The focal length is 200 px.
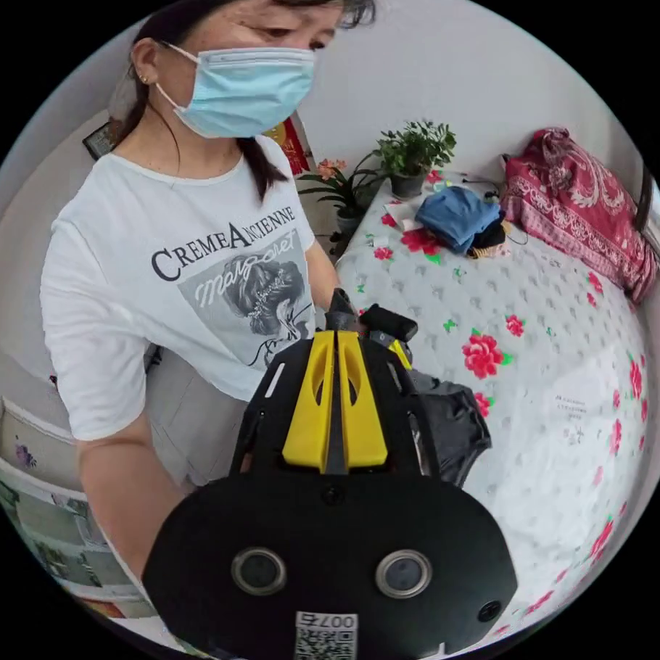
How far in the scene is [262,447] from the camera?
0.06 metres

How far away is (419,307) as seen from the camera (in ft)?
1.88

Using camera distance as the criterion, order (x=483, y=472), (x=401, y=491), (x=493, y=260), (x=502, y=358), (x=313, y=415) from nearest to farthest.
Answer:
(x=401, y=491)
(x=313, y=415)
(x=483, y=472)
(x=502, y=358)
(x=493, y=260)

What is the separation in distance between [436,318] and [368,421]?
0.56 metres

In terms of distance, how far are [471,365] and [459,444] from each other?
205 mm

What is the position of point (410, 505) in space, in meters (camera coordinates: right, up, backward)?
(0.022, -0.046, -0.038)

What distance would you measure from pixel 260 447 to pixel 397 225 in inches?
36.05

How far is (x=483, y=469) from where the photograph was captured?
12.89 inches

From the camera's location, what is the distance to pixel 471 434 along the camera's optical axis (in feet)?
1.22

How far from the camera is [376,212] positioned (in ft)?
2.77

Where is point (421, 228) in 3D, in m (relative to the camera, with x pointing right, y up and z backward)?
(0.379, 0.423, -0.730)

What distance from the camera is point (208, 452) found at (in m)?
1.30

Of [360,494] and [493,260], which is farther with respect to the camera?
[493,260]

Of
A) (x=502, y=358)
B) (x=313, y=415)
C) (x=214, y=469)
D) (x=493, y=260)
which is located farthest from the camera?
(x=214, y=469)

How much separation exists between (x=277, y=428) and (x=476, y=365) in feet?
1.86

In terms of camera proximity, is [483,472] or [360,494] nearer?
[360,494]

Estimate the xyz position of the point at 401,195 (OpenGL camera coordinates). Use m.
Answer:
(0.352, 0.663, -0.838)

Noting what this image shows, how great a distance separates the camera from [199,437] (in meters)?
1.38

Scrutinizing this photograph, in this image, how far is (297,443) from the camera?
6.0 cm

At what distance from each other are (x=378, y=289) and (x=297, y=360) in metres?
0.59

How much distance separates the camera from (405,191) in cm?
79.7

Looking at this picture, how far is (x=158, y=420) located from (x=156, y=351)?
860 millimetres

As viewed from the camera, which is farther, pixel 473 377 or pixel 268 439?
pixel 473 377
